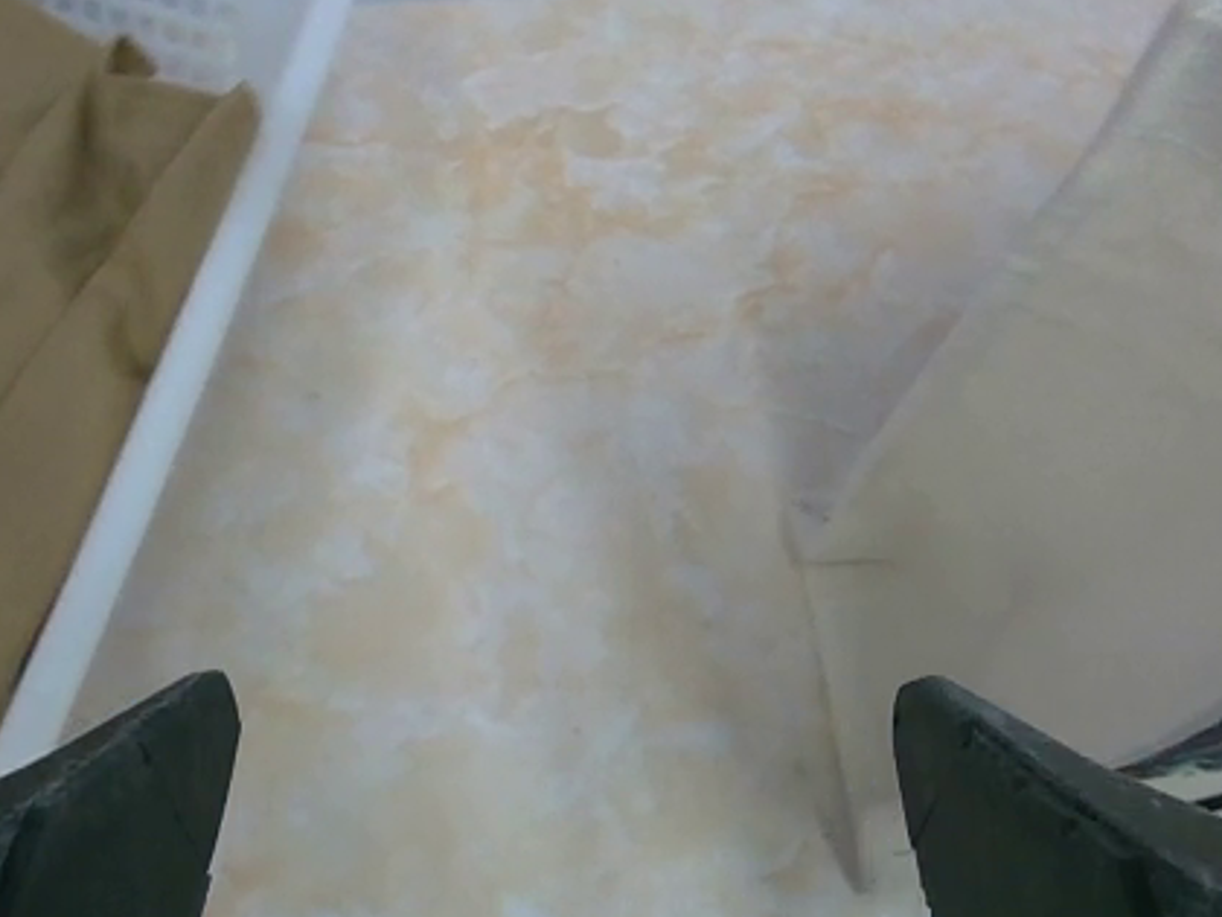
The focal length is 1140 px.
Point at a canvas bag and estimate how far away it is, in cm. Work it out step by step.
Pixel: (1168, 478)
Endpoints: (1109, 118), (1199, 723)
Apparent span = sqrt((1199 - 1109)**2 + (723 - 118)**2) = 612 px
Physical span ~ 13.6 cm
Distance from the camera = focal length * physical span / apparent span = 1140 * 13.6 / 612 = 25.3 cm
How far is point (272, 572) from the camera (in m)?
0.407
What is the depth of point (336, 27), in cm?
36.3
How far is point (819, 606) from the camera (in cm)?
42.9
